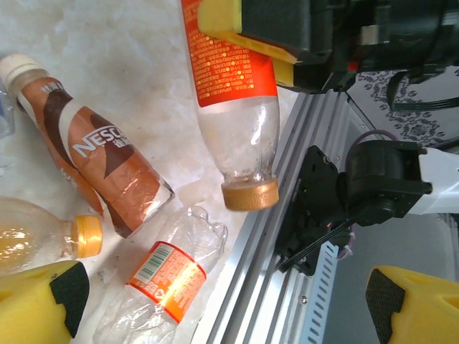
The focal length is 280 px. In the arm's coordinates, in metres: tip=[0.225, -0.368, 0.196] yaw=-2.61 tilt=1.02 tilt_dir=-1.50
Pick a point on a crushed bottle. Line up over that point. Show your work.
Crushed bottle: at (161, 276)
Where the gripper would land: (94, 287)
Error right in the image ≈ 0.032 m
Error up in the image ≈ 0.008 m
Image right, in the arm's axes = (cos(yaw), sin(yaw)) = (cos(-2.61), sin(-2.61)) = (-0.862, -0.507)
Image up, in the arm's axes = (-sin(yaw), cos(yaw)) = (0.507, -0.862)
Move = error right * image right + error up * image up = 0.032 * (-0.862, -0.507) + 0.008 * (0.507, -0.862) = (-0.024, -0.023) m
Goal = tip + move = (0.225, -0.368) + (-0.024, -0.023) = (0.201, -0.391) m
Length of the move = sqrt((-0.024)^2 + (-0.023)^2) = 0.033 m
Already lined up (within 0.02 m)? 0.033 >= 0.02, so no
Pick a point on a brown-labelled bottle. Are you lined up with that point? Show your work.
Brown-labelled bottle: at (100, 154)
Where the gripper would land: (94, 287)
Error right in the image ≈ -0.026 m, after correcting for the viewing angle (in raw pixels, the point is right of the landing spot)
Error up in the image ≈ 0.087 m
Image right, in the arm's axes = (cos(yaw), sin(yaw)) = (cos(-2.61), sin(-2.61)) = (-0.862, -0.507)
Image up, in the arm's axes = (-sin(yaw), cos(yaw)) = (0.507, -0.862)
Move = error right * image right + error up * image up = -0.026 * (-0.862, -0.507) + 0.087 * (0.507, -0.862) = (0.067, -0.062) m
Goal = tip + move = (0.225, -0.368) + (0.067, -0.062) = (0.292, -0.430) m
Length of the move = sqrt(0.067^2 + (-0.062)^2) = 0.091 m
Lined up (within 0.02 m)? 0.091 >= 0.02, so no
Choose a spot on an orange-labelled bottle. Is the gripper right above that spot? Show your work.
Orange-labelled bottle: at (229, 64)
Where the gripper would land: (94, 287)
Error right in the image ≈ 0.017 m
Error up in the image ≈ 0.121 m
Image right, in the arm's axes = (cos(yaw), sin(yaw)) = (cos(-2.61), sin(-2.61)) = (-0.862, -0.507)
Image up, in the arm's axes = (-sin(yaw), cos(yaw)) = (0.507, -0.862)
Move = error right * image right + error up * image up = 0.017 * (-0.862, -0.507) + 0.121 * (0.507, -0.862) = (0.047, -0.113) m
Goal = tip + move = (0.225, -0.368) + (0.047, -0.113) = (0.272, -0.481) m
Length of the move = sqrt(0.047^2 + (-0.113)^2) = 0.122 m
Lined up (within 0.02 m)? 0.122 >= 0.02, so no
